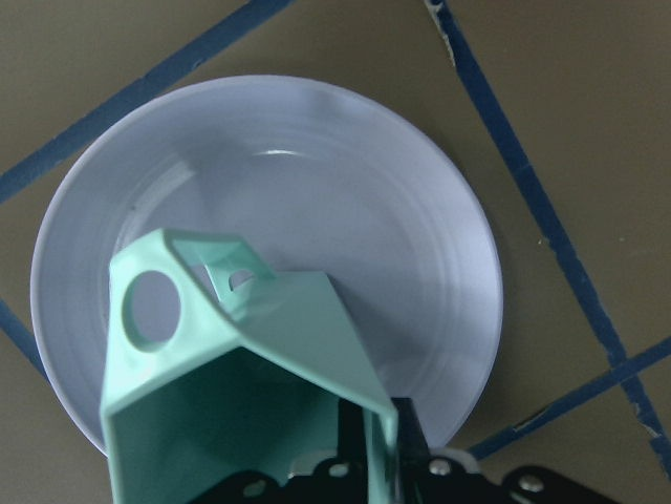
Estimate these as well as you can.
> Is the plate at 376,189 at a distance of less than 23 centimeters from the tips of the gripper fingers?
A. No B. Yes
B
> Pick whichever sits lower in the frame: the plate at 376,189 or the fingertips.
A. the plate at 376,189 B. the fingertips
B
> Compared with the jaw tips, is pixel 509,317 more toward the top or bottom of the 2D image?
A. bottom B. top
B
